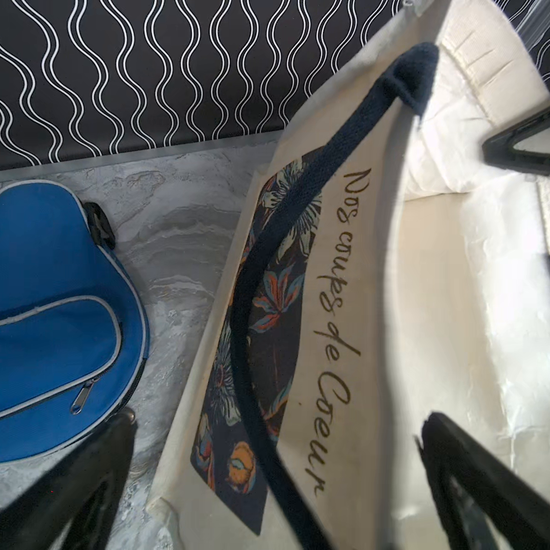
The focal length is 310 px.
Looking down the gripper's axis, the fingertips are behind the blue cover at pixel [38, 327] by 0.18 meters.
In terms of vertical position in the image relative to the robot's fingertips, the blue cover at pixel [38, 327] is further up.
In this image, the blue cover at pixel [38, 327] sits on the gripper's left.
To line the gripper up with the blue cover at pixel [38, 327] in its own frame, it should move 0.23 meters left and 0.10 meters down.
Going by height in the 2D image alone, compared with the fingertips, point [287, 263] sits higher.
